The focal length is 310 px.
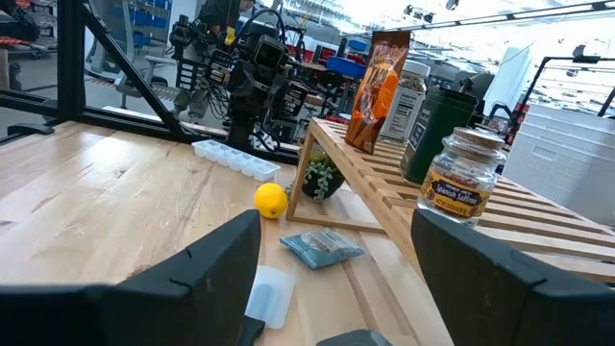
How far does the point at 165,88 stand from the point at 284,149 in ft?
8.051

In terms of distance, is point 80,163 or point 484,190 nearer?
point 484,190

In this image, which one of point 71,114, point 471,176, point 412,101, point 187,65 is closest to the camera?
point 471,176

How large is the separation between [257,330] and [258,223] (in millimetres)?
223

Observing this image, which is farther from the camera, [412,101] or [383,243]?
[383,243]

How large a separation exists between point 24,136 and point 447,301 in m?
0.691

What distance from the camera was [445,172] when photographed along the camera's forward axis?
0.645 feet

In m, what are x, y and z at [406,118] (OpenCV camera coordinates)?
(0.131, -0.068, 0.402)

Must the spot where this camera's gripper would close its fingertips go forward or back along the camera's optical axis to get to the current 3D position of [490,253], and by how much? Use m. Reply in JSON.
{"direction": "back", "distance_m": 0.038}

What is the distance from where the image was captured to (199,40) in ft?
7.331

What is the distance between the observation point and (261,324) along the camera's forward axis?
29.0 centimetres

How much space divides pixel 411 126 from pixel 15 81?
4.066m

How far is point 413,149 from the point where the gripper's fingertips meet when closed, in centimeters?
18.2

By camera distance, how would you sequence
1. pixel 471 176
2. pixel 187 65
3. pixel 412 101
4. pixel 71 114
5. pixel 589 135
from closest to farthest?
pixel 471 176 → pixel 412 101 → pixel 71 114 → pixel 589 135 → pixel 187 65

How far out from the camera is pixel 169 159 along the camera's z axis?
60.3 cm

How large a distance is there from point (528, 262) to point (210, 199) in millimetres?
477

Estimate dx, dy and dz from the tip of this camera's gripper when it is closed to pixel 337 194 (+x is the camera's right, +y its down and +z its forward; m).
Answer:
(0.057, 0.031, 0.547)

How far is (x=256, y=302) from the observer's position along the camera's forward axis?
0.315 meters

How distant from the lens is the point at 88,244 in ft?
1.093

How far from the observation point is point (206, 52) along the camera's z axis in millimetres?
2285

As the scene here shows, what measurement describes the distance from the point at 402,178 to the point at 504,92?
473.8 centimetres

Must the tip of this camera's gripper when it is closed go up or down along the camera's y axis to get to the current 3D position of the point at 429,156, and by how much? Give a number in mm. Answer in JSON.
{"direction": "up", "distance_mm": 31}

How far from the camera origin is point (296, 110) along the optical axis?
603 millimetres

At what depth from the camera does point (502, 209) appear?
27.1cm

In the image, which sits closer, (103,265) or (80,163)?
(103,265)

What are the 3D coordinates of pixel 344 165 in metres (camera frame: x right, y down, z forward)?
(0.037, -0.005, 0.301)

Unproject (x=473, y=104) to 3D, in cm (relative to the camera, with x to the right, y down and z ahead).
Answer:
(13.0, -5.2, 24.0)
